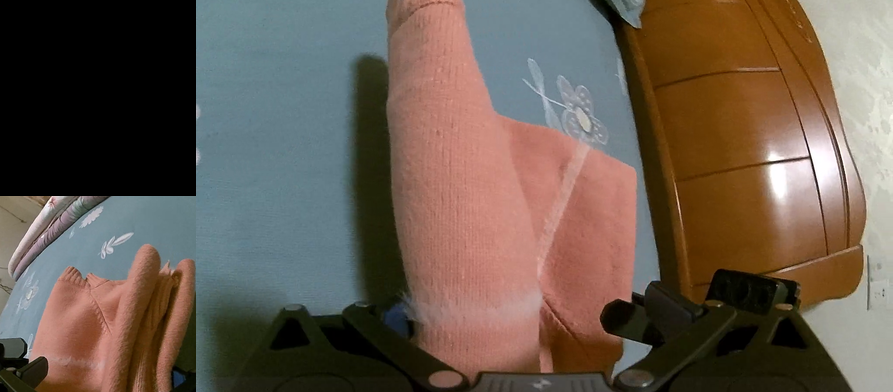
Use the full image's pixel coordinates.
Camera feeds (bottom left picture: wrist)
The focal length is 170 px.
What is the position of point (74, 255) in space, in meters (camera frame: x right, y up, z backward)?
(-0.089, 0.146, -0.630)

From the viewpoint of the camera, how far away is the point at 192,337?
0.587ft

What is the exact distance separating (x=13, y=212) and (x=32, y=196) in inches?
15.79

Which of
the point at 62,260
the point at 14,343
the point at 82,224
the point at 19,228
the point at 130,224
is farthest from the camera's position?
the point at 19,228

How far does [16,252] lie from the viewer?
131.8cm

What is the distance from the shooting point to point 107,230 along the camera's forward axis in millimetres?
530

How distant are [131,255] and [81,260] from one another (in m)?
0.226

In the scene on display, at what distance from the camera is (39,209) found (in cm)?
252.7

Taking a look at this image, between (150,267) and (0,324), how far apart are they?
1312 mm

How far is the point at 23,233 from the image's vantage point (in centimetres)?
241.6

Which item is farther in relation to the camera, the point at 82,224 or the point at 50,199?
the point at 50,199

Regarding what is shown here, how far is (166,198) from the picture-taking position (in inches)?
15.14

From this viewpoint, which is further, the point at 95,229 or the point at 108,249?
the point at 95,229

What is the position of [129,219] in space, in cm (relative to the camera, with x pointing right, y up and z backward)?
(9.0, 21.8, -46.1)

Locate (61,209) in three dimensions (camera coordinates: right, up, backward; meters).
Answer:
(-0.211, 0.500, -0.911)

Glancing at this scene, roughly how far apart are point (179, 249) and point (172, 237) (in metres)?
0.045

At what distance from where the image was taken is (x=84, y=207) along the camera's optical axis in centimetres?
84.8

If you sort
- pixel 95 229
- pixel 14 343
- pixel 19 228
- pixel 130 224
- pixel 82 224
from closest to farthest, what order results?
pixel 14 343 < pixel 130 224 < pixel 95 229 < pixel 82 224 < pixel 19 228

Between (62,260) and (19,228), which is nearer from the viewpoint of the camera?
(62,260)

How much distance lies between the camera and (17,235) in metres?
2.333

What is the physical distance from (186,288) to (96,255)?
0.381 m

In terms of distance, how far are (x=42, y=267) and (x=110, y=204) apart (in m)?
0.490

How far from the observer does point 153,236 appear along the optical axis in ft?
1.119
